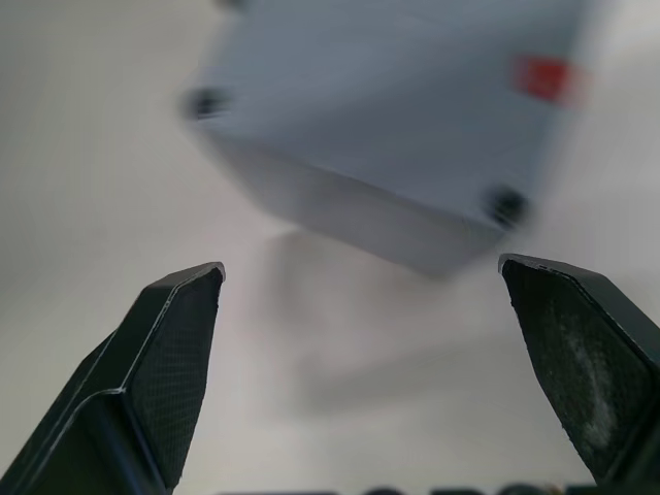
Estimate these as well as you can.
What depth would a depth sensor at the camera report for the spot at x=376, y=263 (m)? 0.134 m
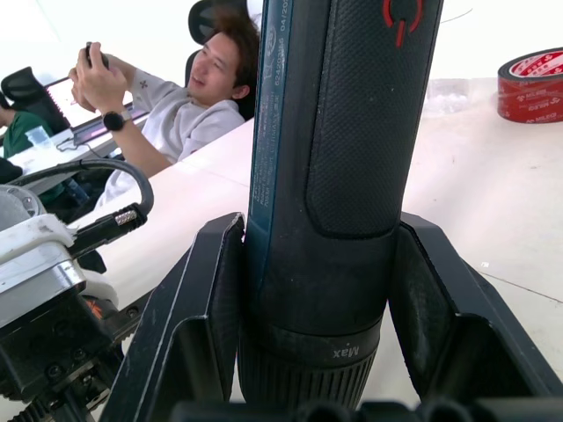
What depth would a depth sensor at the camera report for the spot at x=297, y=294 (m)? 0.074 m
